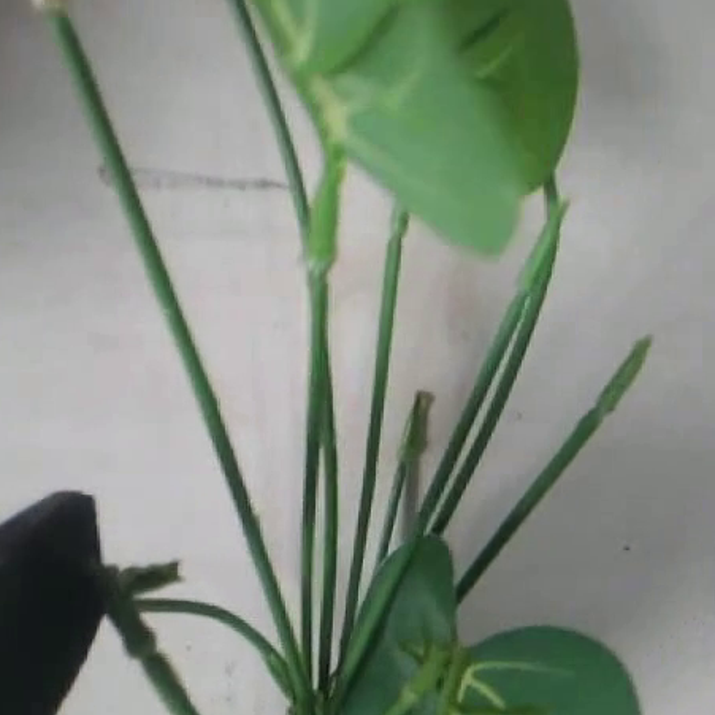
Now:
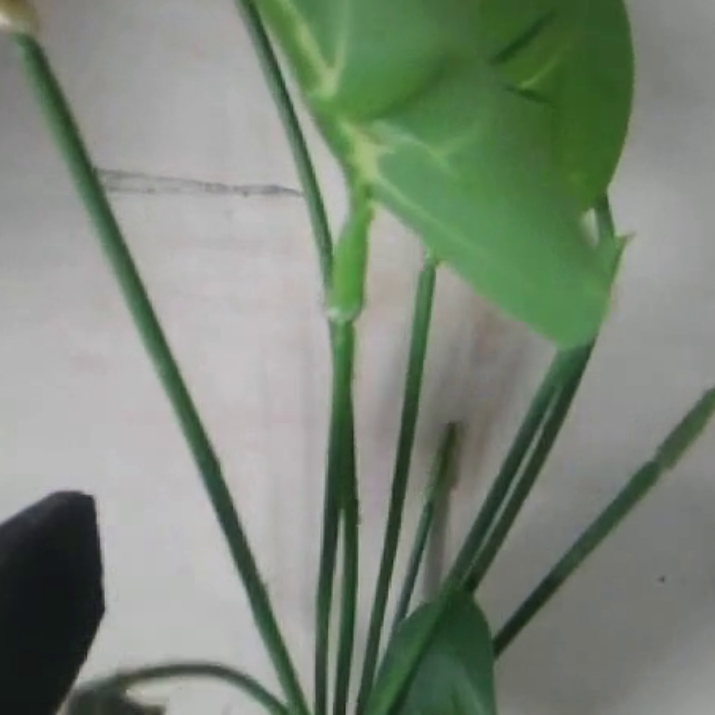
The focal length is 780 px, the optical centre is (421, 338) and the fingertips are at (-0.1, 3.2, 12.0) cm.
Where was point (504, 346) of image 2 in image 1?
[467, 327]
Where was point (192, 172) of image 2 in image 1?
[194, 167]
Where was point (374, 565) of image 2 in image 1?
[352, 526]
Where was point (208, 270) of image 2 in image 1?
[207, 257]
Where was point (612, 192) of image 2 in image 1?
[561, 171]
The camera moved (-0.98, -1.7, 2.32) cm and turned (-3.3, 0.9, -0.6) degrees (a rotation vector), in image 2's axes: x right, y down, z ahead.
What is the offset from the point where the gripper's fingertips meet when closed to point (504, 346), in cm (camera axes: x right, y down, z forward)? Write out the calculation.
Match in image 1: (467, 327)
Lens distortion: small
Corrected for the turn = (467, 327) rotated by (3.3, -0.9, 0.6) degrees = (455, 282)
Parallax in y = 282 - 346 = -64 px
Pixels from centre = 282 - 338 = -56 px
Depth = (focal length · move down - pixels from centre · move ahead) / parallax = (780 · (-1.7) - (-56) · 2.32) / (-64) = (-1326 - (-129.92)) / (-64) = -1196.08 / (-64) = 18.7 cm
Right of the camera = (x - centre x) · depth / focal length = (504 - 421) · 18.7 / 780 = 2.0 cm
Down from the camera = (y - centre y) · depth / focal length = (346 - 338) · 18.7 / 780 = 0.2 cm
Offset = (right, down, depth) - fingertips = (2.0, 0.2, 18.7) - (-0.1, 3.2, 12.0) = (2.1, -3.0, 6.7) cm
Between the fingers? no
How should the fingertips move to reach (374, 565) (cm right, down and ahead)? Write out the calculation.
Match in image 1: (352, 526)
Lens distortion: small
Corrected for the turn = (352, 526) rotated by (3.3, -0.9, 0.6) degrees = (339, 479)
Parallax in y = 479 - 565 = -86 px
Pixels from centre = 479 - 338 = 141 px
Depth = (focal length · move down - pixels from centre · move ahead) / parallax = (780 · (-1.7) - 141 · 2.32) / (-86) = (-1326 - 327.12) / (-86) = -1653.12 / (-86) = 19.2 cm
Right of the camera = (x - centre x) · depth / focal length = (374 - 421) · 19.2 / 780 = -1.2 cm
Down from the camera = (y - centre y) · depth / focal length = (565 - 338) · 19.2 / 780 = 5.6 cm
Offset = (right, down, depth) - fingertips = (-1.2, 5.6, 19.2) - (-0.1, 3.2, 12.0) = (-1.1, 2.4, 7.2) cm
Between the fingers? no
